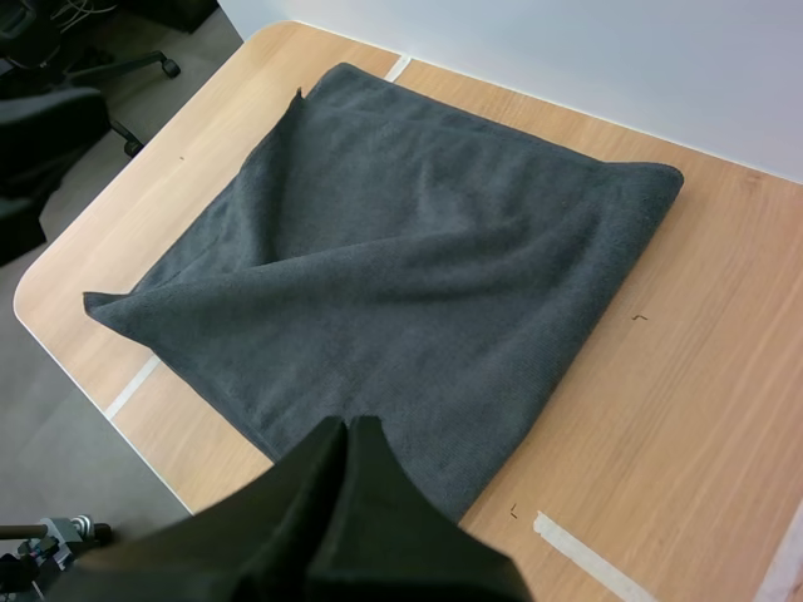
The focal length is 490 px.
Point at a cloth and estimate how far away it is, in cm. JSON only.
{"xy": [408, 262], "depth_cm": 37.7}
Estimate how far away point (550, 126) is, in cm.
42.0
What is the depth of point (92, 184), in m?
1.718
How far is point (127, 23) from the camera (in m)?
2.045
